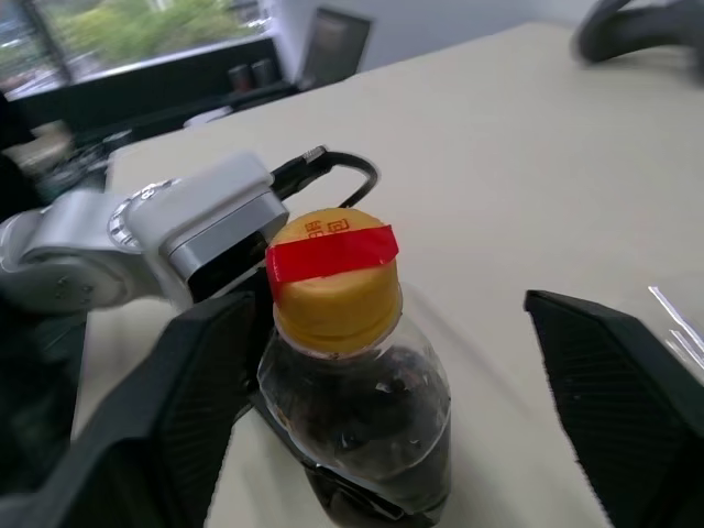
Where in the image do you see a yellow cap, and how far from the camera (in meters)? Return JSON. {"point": [337, 279], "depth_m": 0.089}
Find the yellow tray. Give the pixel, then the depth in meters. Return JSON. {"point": null, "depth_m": null}
